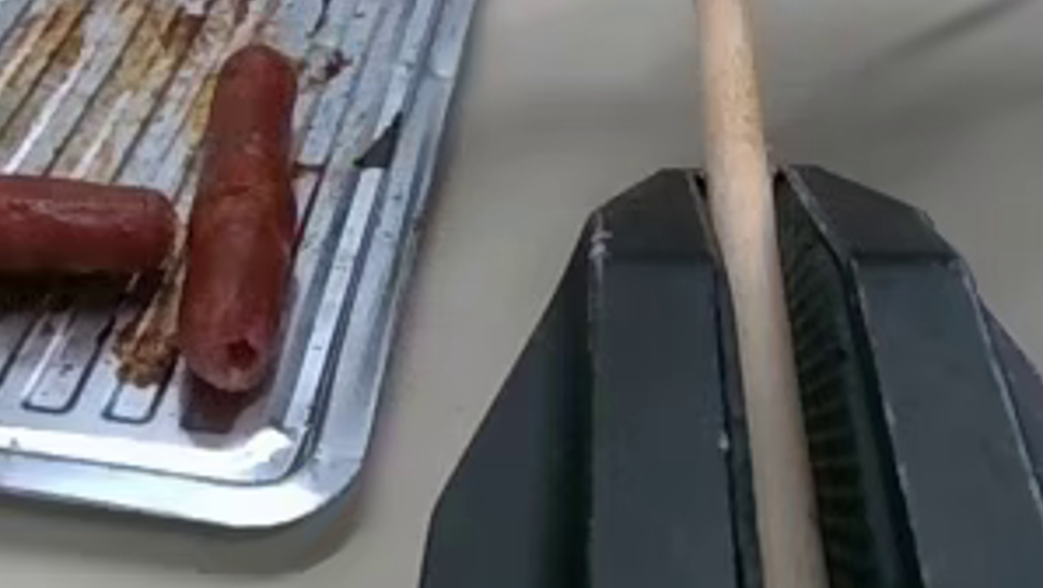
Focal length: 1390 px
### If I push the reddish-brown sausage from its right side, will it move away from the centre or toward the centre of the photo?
Away from the centre

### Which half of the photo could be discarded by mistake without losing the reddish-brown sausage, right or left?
Right

